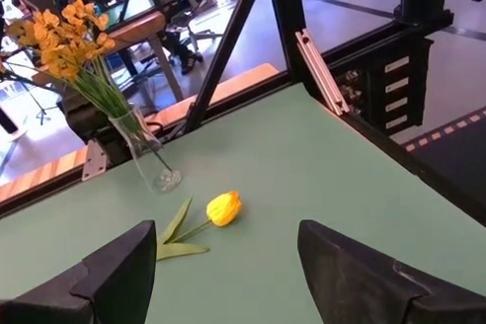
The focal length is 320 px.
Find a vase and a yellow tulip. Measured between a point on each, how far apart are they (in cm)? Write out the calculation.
Vase: at (160, 176), depth ≈ 52.3 cm
Yellow tulip: at (224, 206), depth ≈ 39.6 cm
Gap in the image plane ≈ 10.2 cm
Depth gap = 52.3 - 39.6 = 12.7 cm
Distance = sqrt(gap in the image plane^2 + depth gap^2) = sqrt(10.2^2 + 12.7^2) = 16.3 cm
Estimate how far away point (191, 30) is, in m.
3.479
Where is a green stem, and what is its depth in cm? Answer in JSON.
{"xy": [185, 236], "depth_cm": 41.9}
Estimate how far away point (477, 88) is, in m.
1.570
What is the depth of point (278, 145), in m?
0.482
